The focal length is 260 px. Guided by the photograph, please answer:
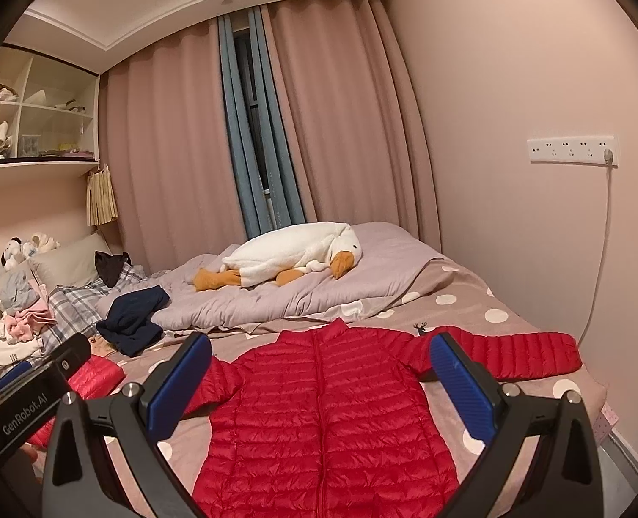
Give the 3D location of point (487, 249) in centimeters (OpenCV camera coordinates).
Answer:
(86.6, -4.9, 113.8)

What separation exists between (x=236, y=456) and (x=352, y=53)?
1978 mm

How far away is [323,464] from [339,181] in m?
1.46

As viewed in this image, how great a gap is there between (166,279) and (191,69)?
1.43 metres

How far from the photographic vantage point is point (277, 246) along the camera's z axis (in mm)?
1013

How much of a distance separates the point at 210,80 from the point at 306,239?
1.34m

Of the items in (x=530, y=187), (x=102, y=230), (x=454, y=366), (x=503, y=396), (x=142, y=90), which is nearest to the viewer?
(x=503, y=396)

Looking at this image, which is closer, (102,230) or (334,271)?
(334,271)

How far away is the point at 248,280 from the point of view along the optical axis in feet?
3.22

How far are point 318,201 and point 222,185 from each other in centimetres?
61.6

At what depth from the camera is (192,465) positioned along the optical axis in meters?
0.31

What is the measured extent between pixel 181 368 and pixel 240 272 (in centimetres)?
93.5

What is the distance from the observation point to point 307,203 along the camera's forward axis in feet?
5.04

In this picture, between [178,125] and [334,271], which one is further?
[178,125]

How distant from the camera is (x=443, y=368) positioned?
0.10m

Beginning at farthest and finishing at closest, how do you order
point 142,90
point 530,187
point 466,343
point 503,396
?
point 142,90
point 530,187
point 466,343
point 503,396

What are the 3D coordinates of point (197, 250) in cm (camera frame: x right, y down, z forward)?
(-81.9, -5.5, 162.1)

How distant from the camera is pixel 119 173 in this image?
1.42 m

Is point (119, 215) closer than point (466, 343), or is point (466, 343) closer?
point (466, 343)

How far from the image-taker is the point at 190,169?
1.49m

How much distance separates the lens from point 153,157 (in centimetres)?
143.8

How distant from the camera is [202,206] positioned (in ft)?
5.08

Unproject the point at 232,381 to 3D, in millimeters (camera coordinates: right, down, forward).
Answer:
(-189, 268, 503)
